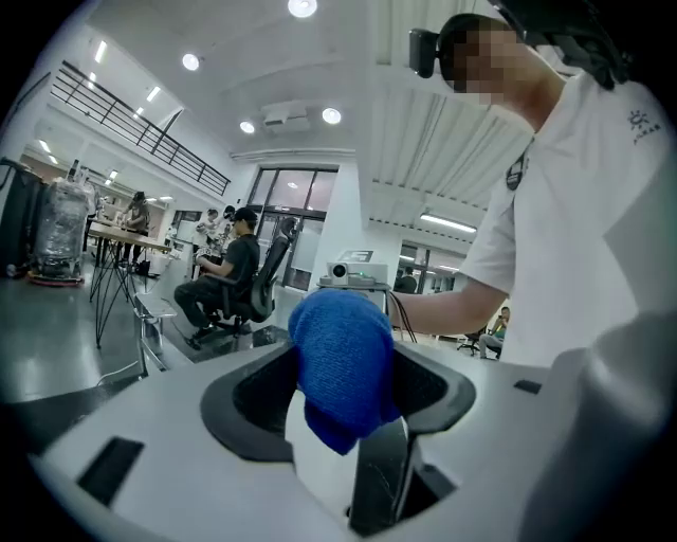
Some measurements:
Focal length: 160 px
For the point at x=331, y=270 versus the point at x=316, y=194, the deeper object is the point at x=316, y=194.
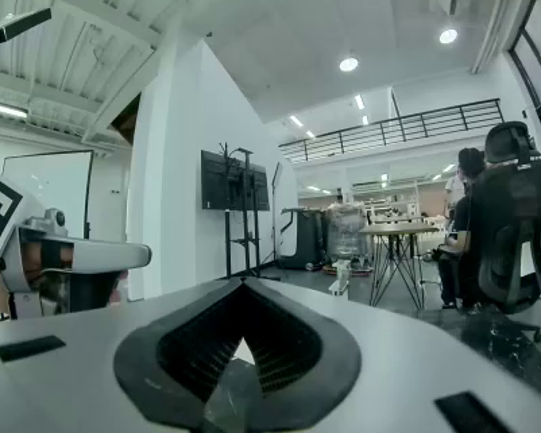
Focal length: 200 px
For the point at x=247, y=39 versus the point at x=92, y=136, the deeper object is the point at x=247, y=39.
